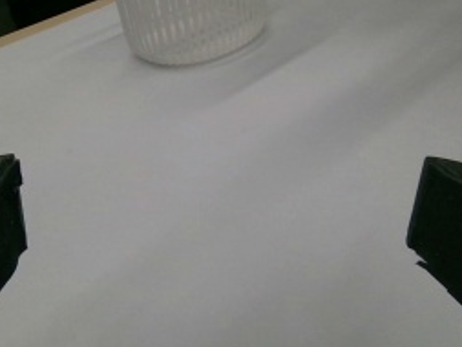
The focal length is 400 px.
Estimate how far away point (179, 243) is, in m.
0.19
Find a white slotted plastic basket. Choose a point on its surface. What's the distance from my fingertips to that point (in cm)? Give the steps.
Where the fingertips would meet: pixel (223, 175), depth ≈ 11.2 cm
White slotted plastic basket: pixel (189, 4), depth ≈ 29.0 cm
Ahead = object depth − fingertip depth = 29.0 − 11.2 = 17.8 cm
Right of the fingertips ≈ -0.9 cm
Down from the fingertips ≈ -12.2 cm
Straight-line distance = √(ahead² + right² + down²) = √(17.8² + (-0.9)² + (-12.2)²) = 21.6 cm
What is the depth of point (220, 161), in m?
0.23
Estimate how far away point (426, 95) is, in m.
0.25
